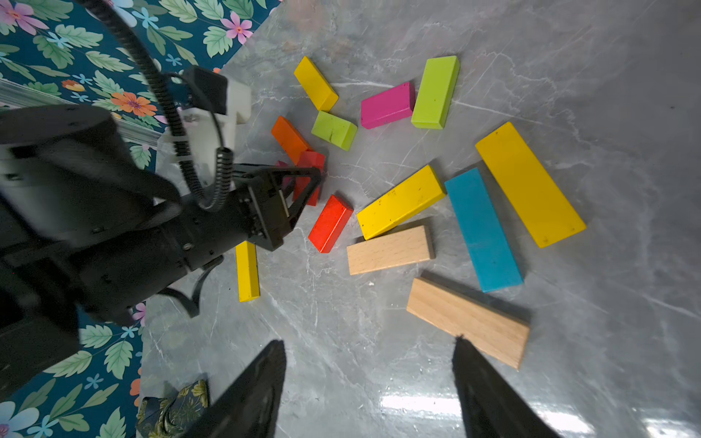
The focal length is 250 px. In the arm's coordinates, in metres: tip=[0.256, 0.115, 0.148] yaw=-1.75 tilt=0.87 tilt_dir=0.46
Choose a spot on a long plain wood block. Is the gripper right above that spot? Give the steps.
Long plain wood block: at (468, 322)
Where the gripper would land: (451, 310)
Gap right in the picture ≈ 0.011 m
Gap up in the picture ≈ -0.007 m
Picture right, in the arm's axes = (cos(yaw), sin(yaw)) = (cos(-1.75), sin(-1.75)) = (-0.178, -0.984)
Picture up, in the arm's axes = (-sin(yaw), cos(yaw)) = (0.984, -0.178)
Move = gap right × picture right + gap up × picture up = 0.011 × (-0.178, -0.984) + (-0.007) × (0.984, -0.178) = (-0.009, -0.010) m
Goal = tip + move = (0.256, 0.115) + (-0.009, -0.010) = (0.247, 0.105) m
Length of the move = √((-0.009)² + (-0.010)²) = 0.013 m
Lined up (within 0.02 m)? 0.013 < 0.02, so yes
